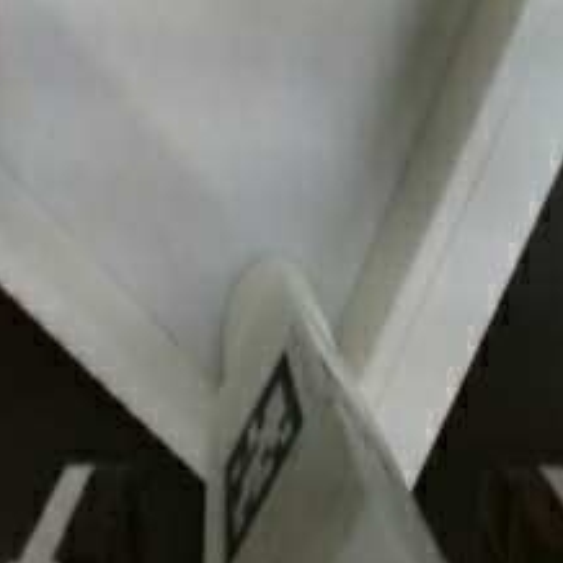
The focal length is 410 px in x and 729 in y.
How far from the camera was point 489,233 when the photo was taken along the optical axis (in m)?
0.120

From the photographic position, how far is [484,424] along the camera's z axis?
164 millimetres

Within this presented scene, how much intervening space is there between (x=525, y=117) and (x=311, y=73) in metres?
0.063

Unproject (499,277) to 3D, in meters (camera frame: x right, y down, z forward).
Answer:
(0.066, -0.001, 0.123)

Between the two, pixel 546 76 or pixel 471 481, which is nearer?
pixel 546 76

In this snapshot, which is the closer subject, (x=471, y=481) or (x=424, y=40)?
(x=424, y=40)

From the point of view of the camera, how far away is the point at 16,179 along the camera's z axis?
0.407 feet

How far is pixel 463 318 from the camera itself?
0.405 feet

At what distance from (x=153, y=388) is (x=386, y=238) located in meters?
0.079

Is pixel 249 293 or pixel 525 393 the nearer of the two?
pixel 249 293

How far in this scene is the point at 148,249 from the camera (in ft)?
0.437

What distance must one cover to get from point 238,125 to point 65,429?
83 mm

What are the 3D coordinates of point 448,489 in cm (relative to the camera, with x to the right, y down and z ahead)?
(6.8, 4.8, 16.6)

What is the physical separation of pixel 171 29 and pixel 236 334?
55 millimetres

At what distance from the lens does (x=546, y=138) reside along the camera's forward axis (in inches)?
4.65

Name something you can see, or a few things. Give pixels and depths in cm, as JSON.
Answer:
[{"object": "pale tabletop", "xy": [225, 125], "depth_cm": 13.1}, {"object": "held leg", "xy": [282, 422], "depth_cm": 7.6}]

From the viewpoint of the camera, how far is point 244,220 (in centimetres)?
13.6

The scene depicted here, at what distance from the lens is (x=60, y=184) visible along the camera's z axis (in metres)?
0.126
